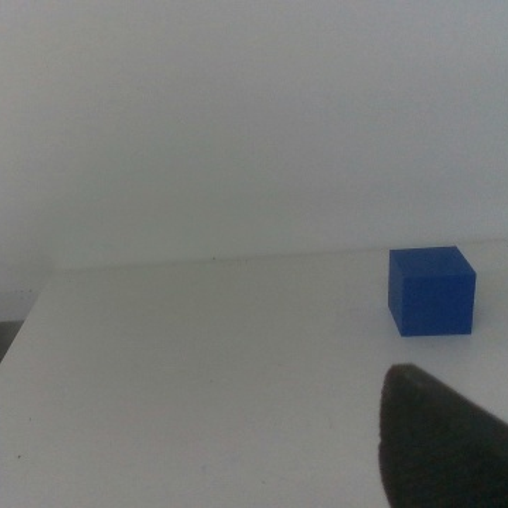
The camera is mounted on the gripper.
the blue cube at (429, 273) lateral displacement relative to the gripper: Right: 19.0 centimetres.
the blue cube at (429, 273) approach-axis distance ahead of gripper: 32.8 centimetres.
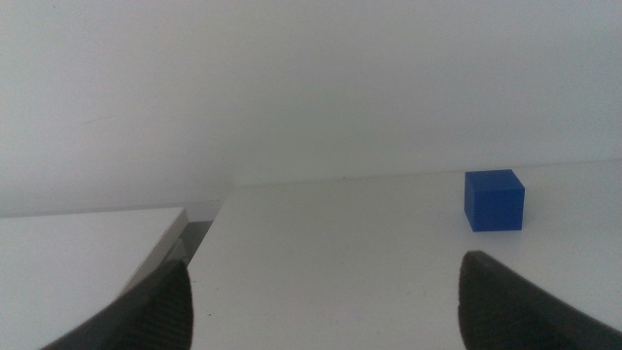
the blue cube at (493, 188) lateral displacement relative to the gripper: Right: 18.9 centimetres.
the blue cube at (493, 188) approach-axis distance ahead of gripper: 32.7 centimetres.
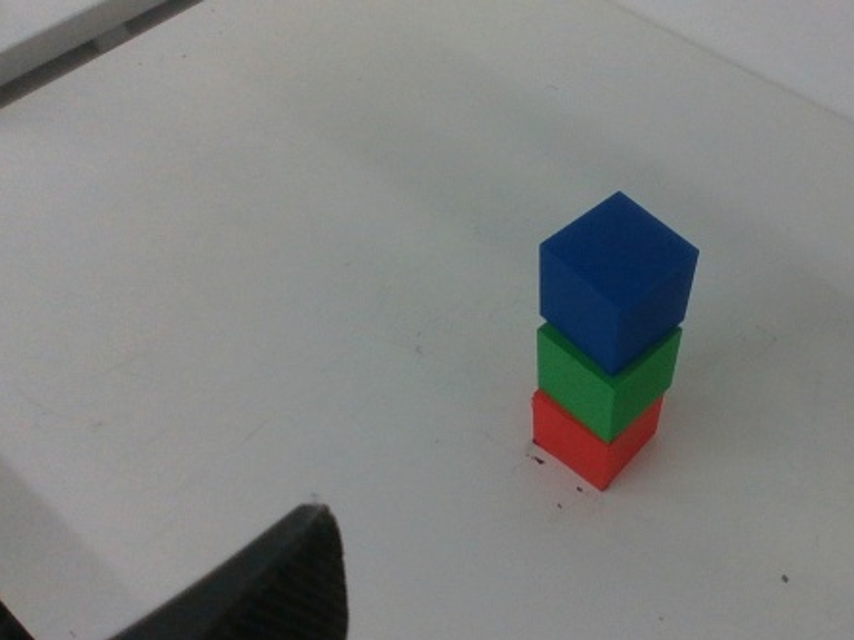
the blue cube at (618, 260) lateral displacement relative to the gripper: Right: 1.8 centimetres.
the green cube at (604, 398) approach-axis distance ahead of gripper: 26.3 centimetres.
